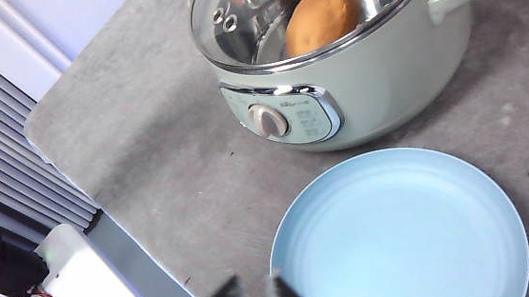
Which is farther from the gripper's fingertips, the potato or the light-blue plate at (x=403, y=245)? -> potato
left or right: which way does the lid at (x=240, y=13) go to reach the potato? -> right
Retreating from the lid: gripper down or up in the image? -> down
